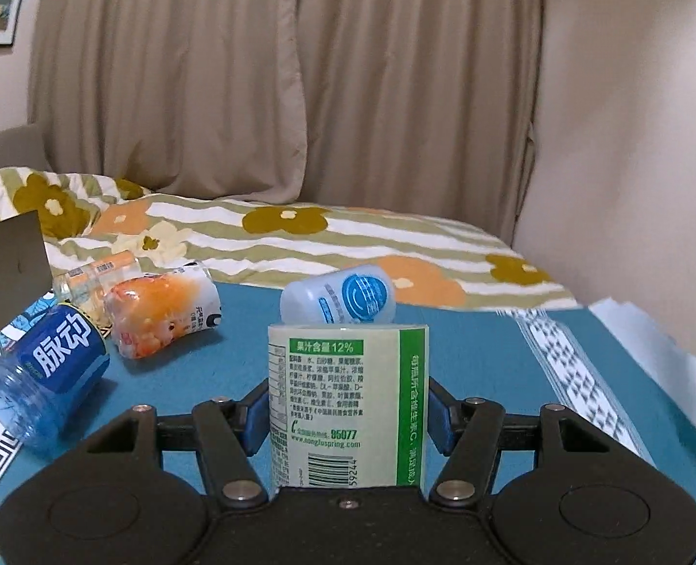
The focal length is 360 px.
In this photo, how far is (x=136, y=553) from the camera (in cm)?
3.7

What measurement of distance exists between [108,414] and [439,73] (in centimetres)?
146.1

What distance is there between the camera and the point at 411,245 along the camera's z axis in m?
1.026

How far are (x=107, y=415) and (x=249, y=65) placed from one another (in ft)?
4.251

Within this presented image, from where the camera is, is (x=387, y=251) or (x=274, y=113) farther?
(x=274, y=113)

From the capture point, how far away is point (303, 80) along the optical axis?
1172 millimetres

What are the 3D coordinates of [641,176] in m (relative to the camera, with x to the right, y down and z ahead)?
(0.776, -0.297, 0.698)

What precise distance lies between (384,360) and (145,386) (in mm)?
201

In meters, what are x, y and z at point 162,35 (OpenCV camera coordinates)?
(-0.736, -1.001, 1.057)

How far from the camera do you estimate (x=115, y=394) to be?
209mm

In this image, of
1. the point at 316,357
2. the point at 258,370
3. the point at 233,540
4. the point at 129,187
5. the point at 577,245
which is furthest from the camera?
the point at 129,187

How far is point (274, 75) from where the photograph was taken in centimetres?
110.3

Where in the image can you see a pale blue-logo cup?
(339, 300)

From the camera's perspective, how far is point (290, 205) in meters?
1.212

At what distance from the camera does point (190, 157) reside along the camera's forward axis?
1.306 metres

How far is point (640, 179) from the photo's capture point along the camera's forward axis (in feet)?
2.303

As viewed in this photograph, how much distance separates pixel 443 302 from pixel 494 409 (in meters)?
0.692

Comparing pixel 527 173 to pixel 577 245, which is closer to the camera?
pixel 577 245
